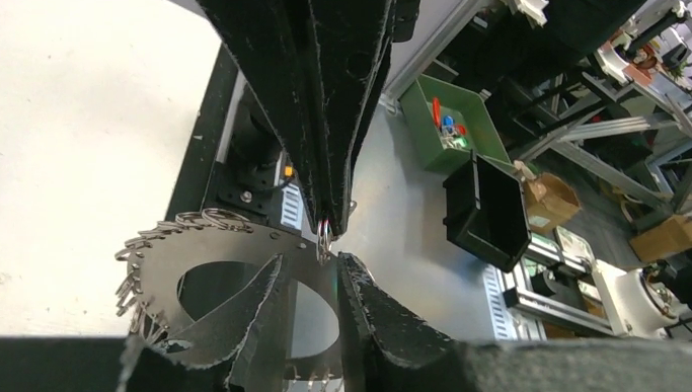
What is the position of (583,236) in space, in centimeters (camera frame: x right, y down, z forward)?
(164.3, 28.3, 312.7)

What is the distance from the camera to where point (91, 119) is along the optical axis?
0.49m

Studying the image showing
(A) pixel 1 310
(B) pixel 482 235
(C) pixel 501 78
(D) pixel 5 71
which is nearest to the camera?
(A) pixel 1 310

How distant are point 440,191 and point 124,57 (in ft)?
1.80

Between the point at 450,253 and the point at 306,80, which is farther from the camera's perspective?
the point at 450,253

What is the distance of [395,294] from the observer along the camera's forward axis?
23.96 inches

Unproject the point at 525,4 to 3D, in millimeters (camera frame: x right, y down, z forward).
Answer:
(693, -742, 1753)

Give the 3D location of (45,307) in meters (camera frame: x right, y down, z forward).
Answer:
(-0.262, 0.097, 0.361)

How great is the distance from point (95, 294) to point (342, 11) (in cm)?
38.6

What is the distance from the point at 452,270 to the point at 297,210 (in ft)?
0.91

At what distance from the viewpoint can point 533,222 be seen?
2629 millimetres

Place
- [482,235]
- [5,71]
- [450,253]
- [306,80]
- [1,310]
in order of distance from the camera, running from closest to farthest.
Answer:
[306,80]
[1,310]
[5,71]
[450,253]
[482,235]

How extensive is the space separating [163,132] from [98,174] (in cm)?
10.5

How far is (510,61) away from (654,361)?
2180mm

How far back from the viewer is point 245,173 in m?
0.56

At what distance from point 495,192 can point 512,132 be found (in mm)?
1309

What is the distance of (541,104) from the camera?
1.88 metres

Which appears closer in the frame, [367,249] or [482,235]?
[367,249]

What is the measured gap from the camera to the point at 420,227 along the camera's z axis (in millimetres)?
716

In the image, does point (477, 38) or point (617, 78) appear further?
point (477, 38)

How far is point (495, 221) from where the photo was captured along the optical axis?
794 millimetres

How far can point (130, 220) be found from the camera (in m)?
0.45

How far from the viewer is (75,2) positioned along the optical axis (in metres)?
0.58
